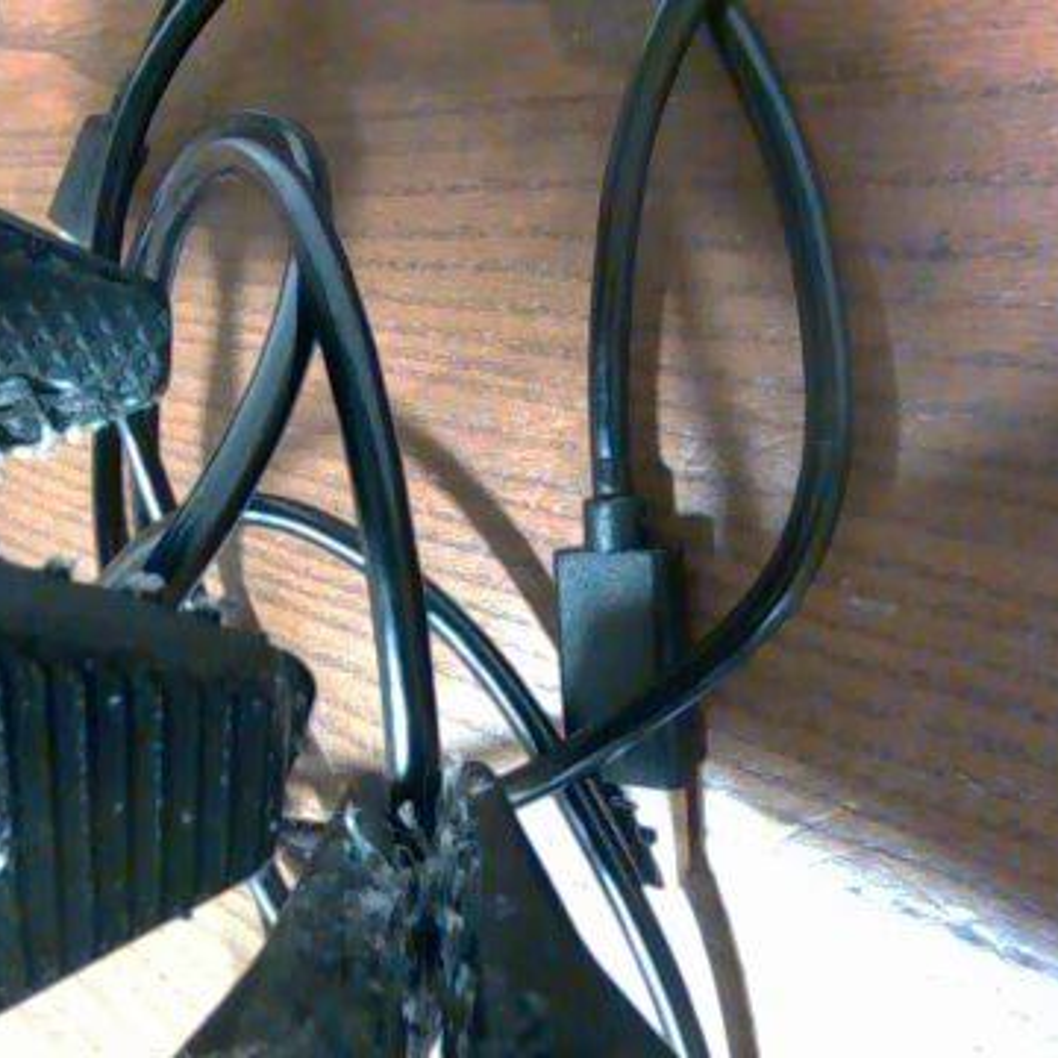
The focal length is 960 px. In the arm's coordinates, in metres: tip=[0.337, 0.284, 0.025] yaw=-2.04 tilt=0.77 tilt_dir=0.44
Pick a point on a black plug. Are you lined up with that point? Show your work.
Black plug: pixel (621, 615)
Spot straight below the gripper: (553, 805)
Offset right in the image ≈ 0.013 m
Offset up in the image ≈ 0.025 m
Image right, in the arm's axes = (cos(yaw), sin(yaw)) = (cos(-2.04), sin(-2.04)) = (-0.452, -0.892)
Image up, in the arm's axes = (-sin(yaw), cos(yaw)) = (0.892, -0.452)
Move = offset right * image right + offset up * image up = 0.013 * (-0.452, -0.892) + 0.025 * (0.892, -0.452) = (0.016, -0.023) m
Goal = tip + move = (0.337, 0.284) + (0.016, -0.023) = (0.353, 0.261) m
Distance to move = sqrt(0.016^2 + (-0.023)^2) = 0.028 m
Lined up (within 0.02 m)? 0.028 >= 0.02, so no
